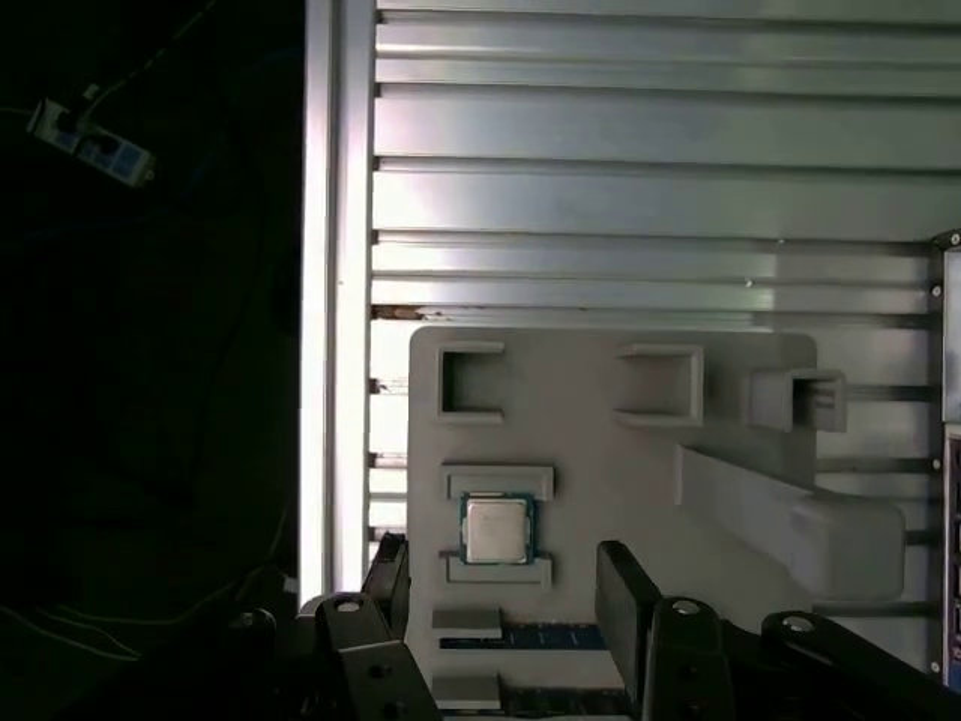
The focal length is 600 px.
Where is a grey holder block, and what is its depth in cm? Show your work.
Location: (808, 409)
Edges: (744, 400), (846, 400)
Apparent size = 846 - 744 = 102 px
True size ≈ 4.7 cm
Distance from the camera = focal length * true size / apparent size = 600 * 4.7 / 102 = 27.6 cm
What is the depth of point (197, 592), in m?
1.16
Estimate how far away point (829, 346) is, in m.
0.32
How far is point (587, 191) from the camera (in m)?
0.32
